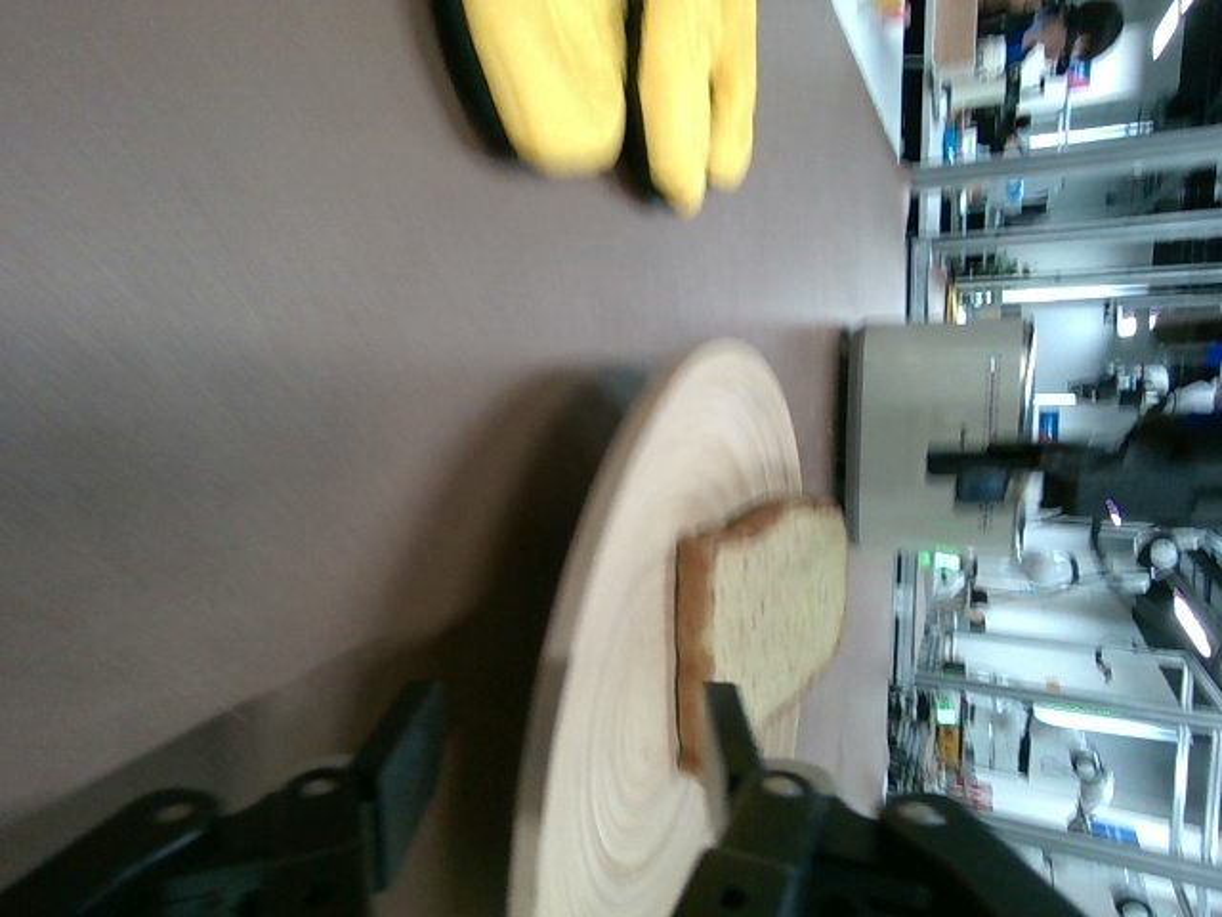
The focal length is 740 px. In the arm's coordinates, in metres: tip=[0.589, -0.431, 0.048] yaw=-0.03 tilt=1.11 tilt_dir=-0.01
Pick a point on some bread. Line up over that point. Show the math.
Bread: at (760, 581)
Spot straight below the gripper: (391, 709)
Gap right in the image ≈ 0.203 m
Gap up in the image ≈ -0.006 m (as if seen from straight overhead; perspective puts the point's pixel above the landing spot)
Image right, in the arm's axes = (cos(yaw), sin(yaw)) = (cos(-0.03), sin(-0.03)) = (1.000, -0.030)
Image up, in the arm's axes = (-sin(yaw), cos(yaw)) = (0.030, 1.000)
Move = gap right × image right + gap up × image up = 0.203 × (1.000, -0.030) + (-0.006) × (0.030, 1.000) = (0.203, -0.012) m
Goal = tip + move = (0.589, -0.431) + (0.203, -0.012) = (0.792, -0.443) m
Length of the move = √(0.203² + (-0.012)²) = 0.203 m
Lined up before the move (within 0.02 m)? 0.203 ≥ 0.02, so no
